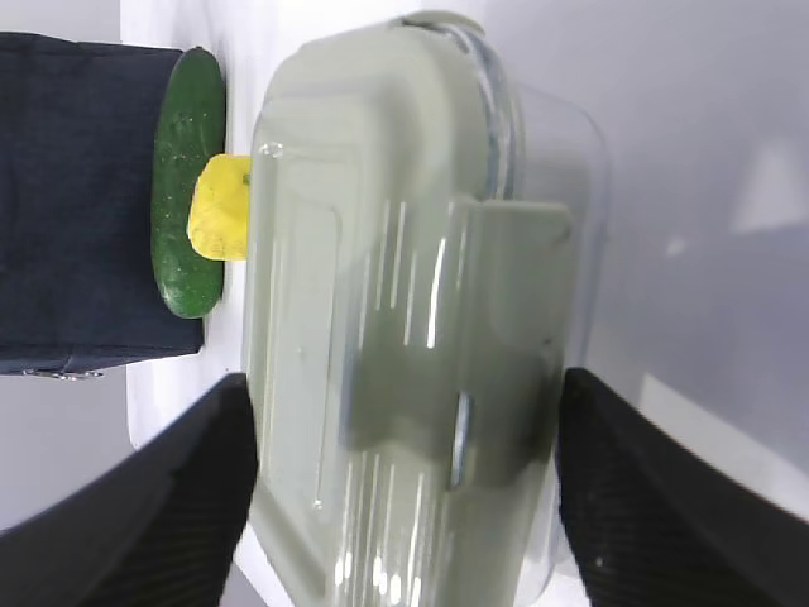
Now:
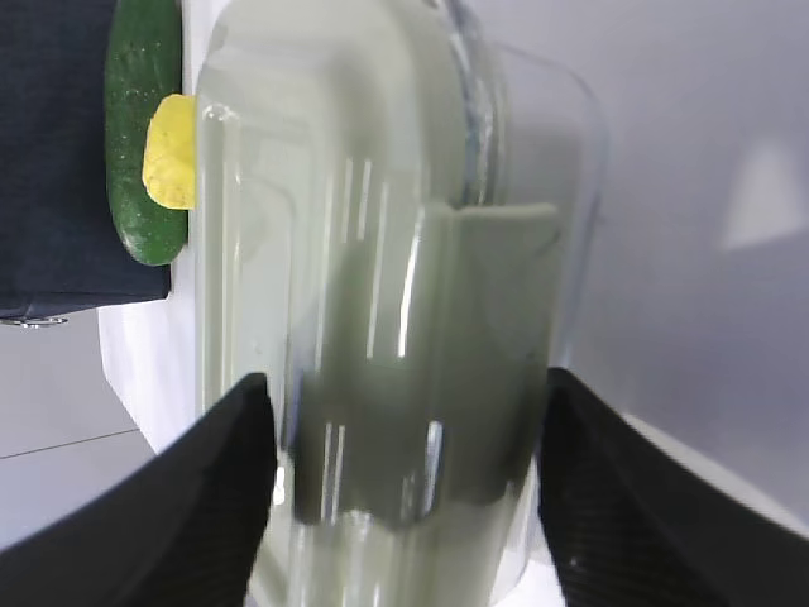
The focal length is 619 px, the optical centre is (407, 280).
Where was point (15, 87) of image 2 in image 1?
[72, 155]
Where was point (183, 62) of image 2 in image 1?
[227, 131]
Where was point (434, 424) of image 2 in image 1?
[463, 397]
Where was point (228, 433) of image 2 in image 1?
on the gripper
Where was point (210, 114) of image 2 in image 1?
[265, 151]
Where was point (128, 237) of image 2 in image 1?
[167, 290]
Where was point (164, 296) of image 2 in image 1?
[197, 350]
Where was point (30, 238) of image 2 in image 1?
[77, 292]
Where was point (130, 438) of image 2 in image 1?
hidden
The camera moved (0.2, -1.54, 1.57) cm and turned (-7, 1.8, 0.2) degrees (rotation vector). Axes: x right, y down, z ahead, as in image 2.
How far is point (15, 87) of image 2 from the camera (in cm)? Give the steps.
Same point in image 1: (72, 155)
Lens distortion: small
Corrected for the turn = (72, 155) rotated by (7, -1.8, -0.2) degrees = (34, 72)
Disparity in x = 34 - 15 = 19 px
Pixels from centre = 34 - 407 = -373 px
Depth = (focal length × move right - pixels from centre × move ahead) / disparity = (619 × 0.2 - (-373) × 1.57) / 19 = (123.8 - (-585.61)) / 19 = 709.41 / 19 = 37.3 cm
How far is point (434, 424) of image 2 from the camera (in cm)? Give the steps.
Same point in image 1: (463, 397)
Lens distortion: small
Corrected for the turn = (463, 397) rotated by (7, -1.8, -0.2) degrees = (443, 320)
Disparity in y = 320 - 424 = -104 px
Pixels from centre = 320 - 280 = 40 px
Depth = (focal length × move down - pixels from centre × move ahead) / disparity = (619 × (-1.54) - 40 × 1.57) / (-104) = (-953.26 - 62.8) / (-104) = -1016.06 / (-104) = 9.8 cm
